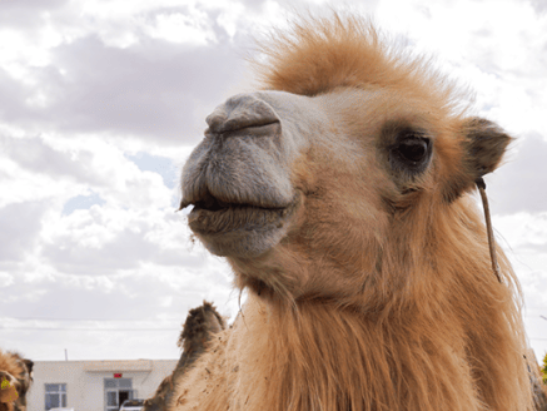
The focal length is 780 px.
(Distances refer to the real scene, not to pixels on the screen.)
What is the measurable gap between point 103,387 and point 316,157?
4658cm

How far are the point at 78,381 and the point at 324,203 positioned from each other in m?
47.3

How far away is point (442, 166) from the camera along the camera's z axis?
2.13 metres

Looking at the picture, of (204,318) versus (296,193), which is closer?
(296,193)

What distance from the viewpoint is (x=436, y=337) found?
193 cm

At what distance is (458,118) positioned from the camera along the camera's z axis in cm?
228

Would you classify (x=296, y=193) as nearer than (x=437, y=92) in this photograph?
Yes

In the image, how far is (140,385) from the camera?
4719cm

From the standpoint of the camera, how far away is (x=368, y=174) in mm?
1931

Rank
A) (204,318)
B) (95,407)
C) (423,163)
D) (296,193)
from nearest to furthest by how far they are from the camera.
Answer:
(296,193) < (423,163) < (204,318) < (95,407)

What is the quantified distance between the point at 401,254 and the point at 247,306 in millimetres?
448

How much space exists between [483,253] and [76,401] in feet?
151

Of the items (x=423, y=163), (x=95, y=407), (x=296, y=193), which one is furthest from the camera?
(x=95, y=407)

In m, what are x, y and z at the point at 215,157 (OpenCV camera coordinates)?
(-0.12, -0.09, 1.59)

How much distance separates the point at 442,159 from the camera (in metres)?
2.14

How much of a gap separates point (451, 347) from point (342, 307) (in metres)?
0.35

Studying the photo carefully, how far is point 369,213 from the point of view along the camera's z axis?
6.18 feet

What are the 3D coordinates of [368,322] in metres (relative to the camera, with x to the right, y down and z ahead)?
(0.23, 0.28, 1.85)

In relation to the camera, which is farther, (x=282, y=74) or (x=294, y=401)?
(x=282, y=74)

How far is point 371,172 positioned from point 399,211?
5.1 inches

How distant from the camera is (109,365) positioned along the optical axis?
153 feet

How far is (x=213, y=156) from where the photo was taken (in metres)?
1.60

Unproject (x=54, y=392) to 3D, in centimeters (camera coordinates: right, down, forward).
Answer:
(-1297, 1105, 4475)
